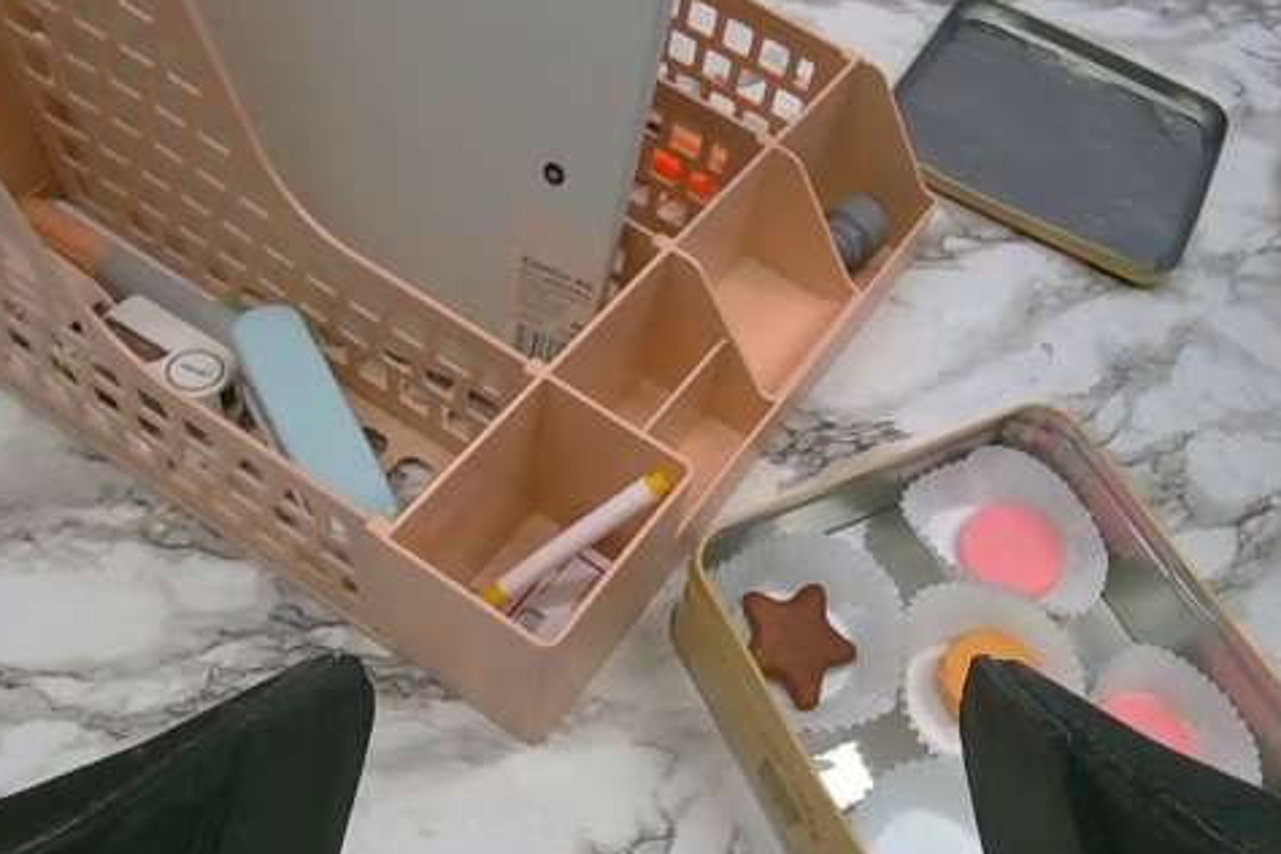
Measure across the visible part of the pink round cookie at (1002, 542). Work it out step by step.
True size ≈ 4.4 cm
Edges: (963, 528), (1062, 564)
Size in the image = sqrt((1062 - 963)^2 + (564 - 528)^2) = 105 px
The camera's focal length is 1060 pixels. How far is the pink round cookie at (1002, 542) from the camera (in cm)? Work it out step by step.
Depth = focal length * true size / size in the image = 1060 * 4.4 / 105 = 44.4 cm
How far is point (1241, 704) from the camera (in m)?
0.41
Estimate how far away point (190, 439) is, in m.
0.35
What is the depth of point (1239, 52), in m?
0.71
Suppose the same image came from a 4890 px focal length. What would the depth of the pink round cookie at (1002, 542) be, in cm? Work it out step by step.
Depth = focal length * true size / size in the image = 4890 * 4.4 / 105 = 204.9 cm
